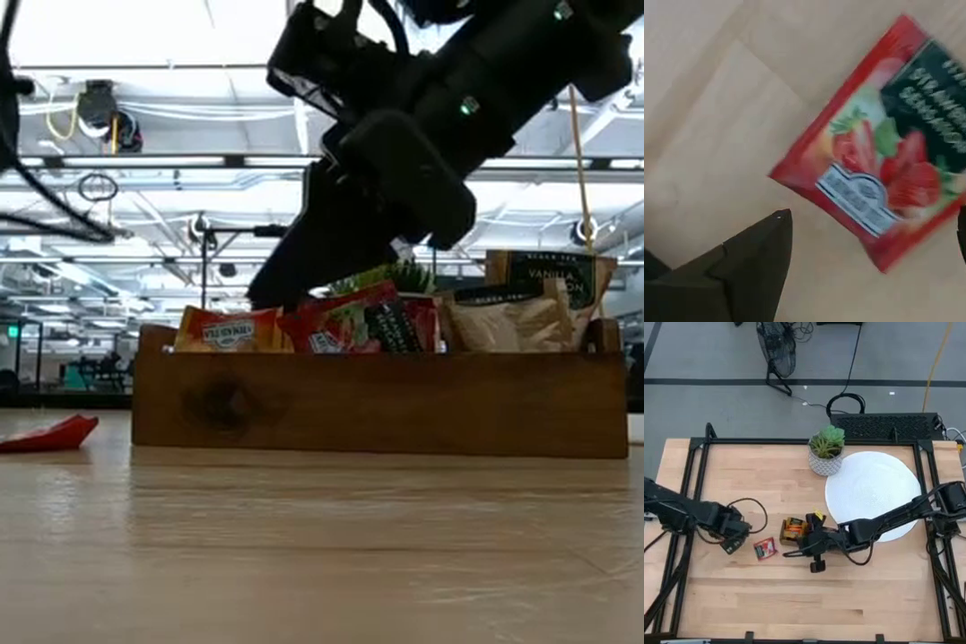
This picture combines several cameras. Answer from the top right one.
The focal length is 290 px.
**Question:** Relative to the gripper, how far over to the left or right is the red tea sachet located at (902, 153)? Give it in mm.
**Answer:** right by 11 millimetres

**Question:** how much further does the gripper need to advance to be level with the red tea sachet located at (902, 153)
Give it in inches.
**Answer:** about 0.3 inches

